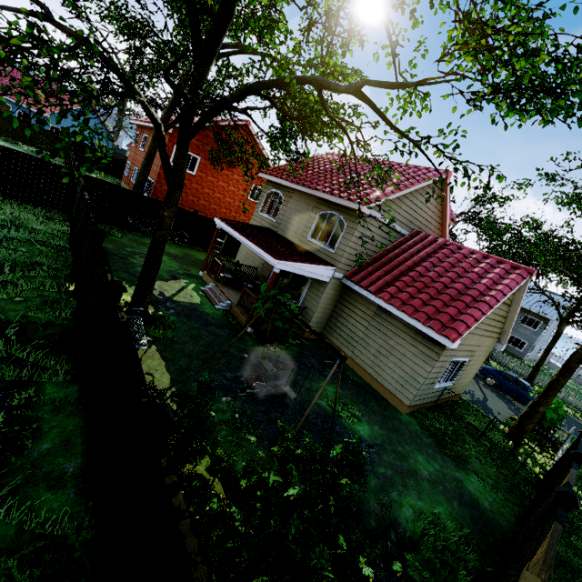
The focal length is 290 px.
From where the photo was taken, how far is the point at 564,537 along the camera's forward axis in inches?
312

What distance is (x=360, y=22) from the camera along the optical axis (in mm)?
10742

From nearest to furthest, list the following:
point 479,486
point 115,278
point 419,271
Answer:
point 479,486 < point 115,278 < point 419,271

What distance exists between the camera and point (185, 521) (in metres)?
2.29

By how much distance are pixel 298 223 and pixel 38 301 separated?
424 inches

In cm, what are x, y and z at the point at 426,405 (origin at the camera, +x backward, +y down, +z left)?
(-1186, 465, -550)

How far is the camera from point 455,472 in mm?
8484

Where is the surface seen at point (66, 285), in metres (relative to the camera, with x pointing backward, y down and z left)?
(-8.95, -0.15, 6.90)

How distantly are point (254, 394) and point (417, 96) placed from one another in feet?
41.4

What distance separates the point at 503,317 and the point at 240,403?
38.7 feet

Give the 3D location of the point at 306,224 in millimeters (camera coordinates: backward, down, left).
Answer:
(-14492, -3329, -747)

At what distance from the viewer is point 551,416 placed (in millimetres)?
13875

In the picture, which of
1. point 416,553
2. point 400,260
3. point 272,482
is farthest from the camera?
point 400,260

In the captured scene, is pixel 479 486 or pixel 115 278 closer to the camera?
pixel 479 486

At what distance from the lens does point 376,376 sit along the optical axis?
11664 mm

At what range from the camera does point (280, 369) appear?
9938 millimetres

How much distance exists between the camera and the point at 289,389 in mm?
7738

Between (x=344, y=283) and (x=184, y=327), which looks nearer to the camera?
(x=184, y=327)

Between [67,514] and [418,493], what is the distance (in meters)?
7.12

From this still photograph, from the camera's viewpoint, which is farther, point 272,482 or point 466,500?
point 466,500

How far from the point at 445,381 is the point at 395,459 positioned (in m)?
6.37

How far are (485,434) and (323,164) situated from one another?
607 inches

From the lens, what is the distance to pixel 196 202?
2388cm
